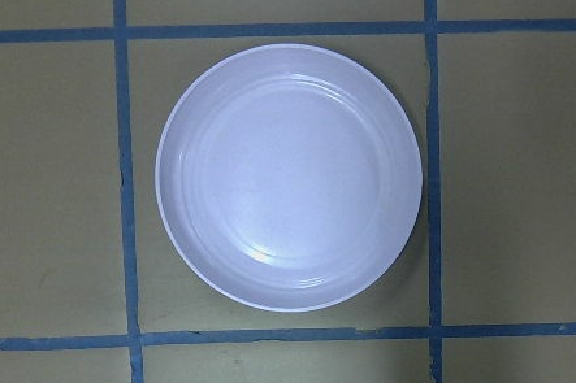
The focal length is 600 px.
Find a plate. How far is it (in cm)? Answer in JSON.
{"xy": [290, 160], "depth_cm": 47.4}
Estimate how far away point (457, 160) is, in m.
0.479
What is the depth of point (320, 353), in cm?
48.9
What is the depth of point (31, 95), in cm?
47.4
